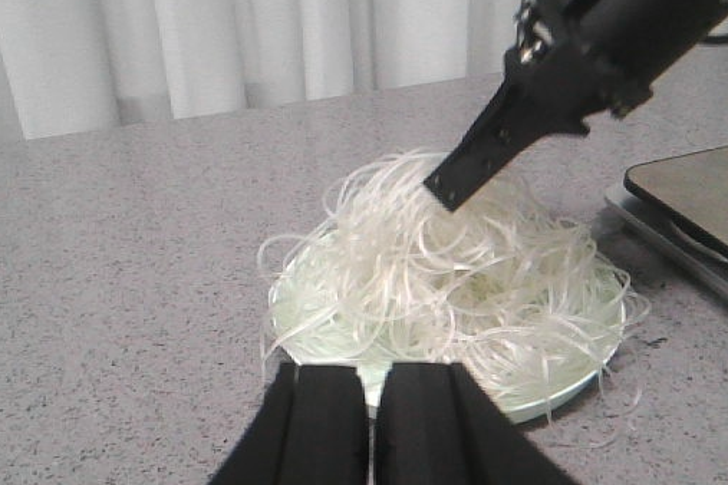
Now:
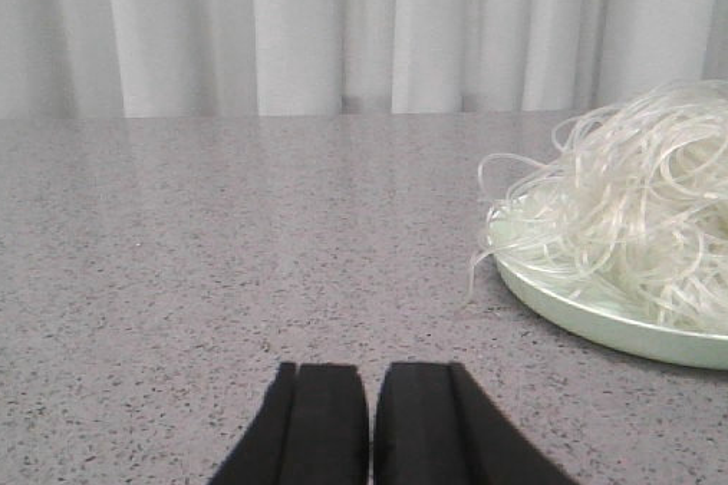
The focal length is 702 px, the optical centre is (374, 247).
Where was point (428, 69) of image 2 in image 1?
[207, 63]
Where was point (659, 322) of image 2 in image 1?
hidden
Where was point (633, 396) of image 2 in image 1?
hidden
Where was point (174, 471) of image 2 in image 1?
out of view
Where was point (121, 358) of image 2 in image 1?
out of view
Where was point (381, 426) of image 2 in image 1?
on the gripper
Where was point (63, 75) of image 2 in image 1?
out of view
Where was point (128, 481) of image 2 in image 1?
out of view
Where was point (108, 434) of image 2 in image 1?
out of view
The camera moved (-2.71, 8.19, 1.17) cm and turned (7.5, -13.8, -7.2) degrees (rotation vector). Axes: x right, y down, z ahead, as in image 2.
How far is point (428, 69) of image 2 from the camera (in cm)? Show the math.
In image 1: (207, 63)
Lens distortion: small
With the camera's turn undone = (207, 63) rotated by (-7.5, 13.8, 7.2) degrees = (398, 154)
Parallax in y = 154 - 69 = 85 px
Pixels from centre = 154 - 247 = -93 px
Depth = (focal length · move down - pixels from centre · move ahead) / parallax = (702 · 8.19 - (-93) · 1.17) / 85 = (5749.38 - (-108.81)) / 85 = 5858.19 / 85 = 68.9 cm
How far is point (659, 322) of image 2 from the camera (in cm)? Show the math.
In image 1: hidden, so can't triangulate
Depth ≈ 28.1 cm
